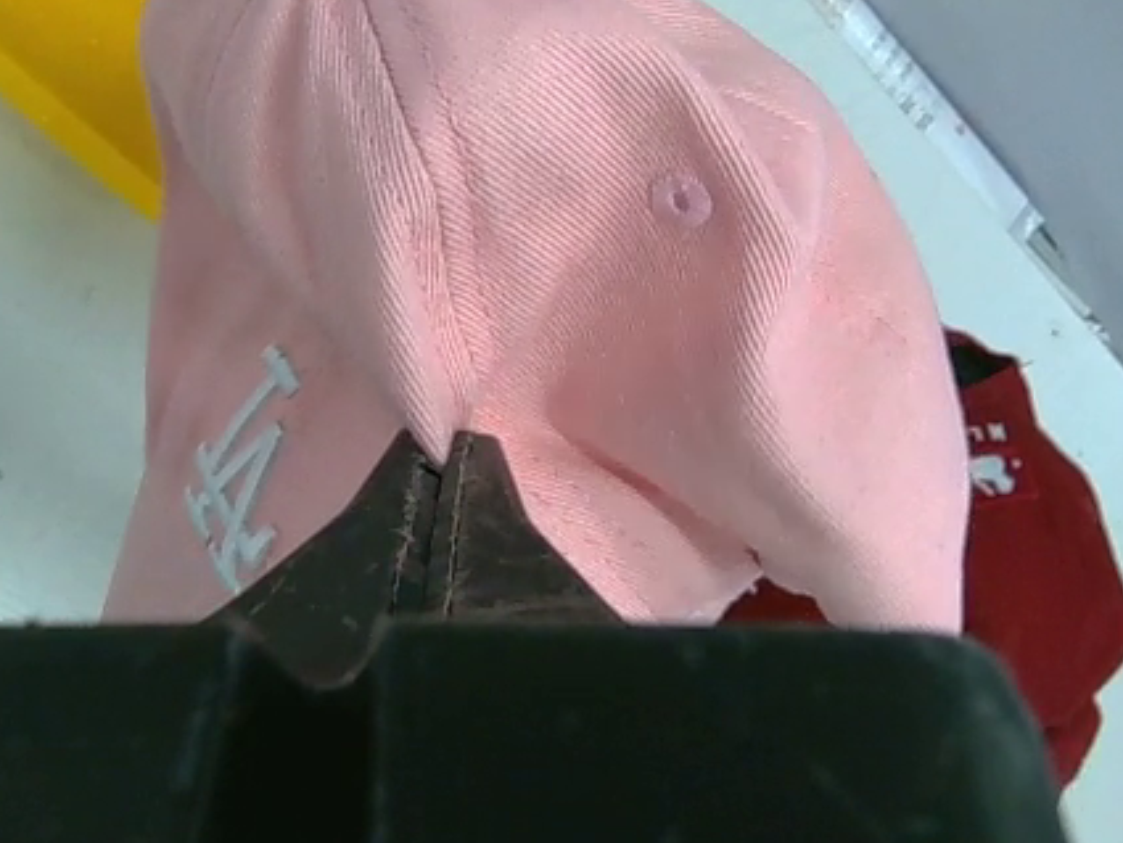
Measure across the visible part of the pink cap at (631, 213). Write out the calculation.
True span ≈ 12.7 cm
Edges: (164, 208), (896, 217)
Span in the image = √((896 − 164)² + (217 − 208)²) = 732 px
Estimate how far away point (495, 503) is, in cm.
11.0
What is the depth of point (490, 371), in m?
0.15
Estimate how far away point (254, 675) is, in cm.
4.1
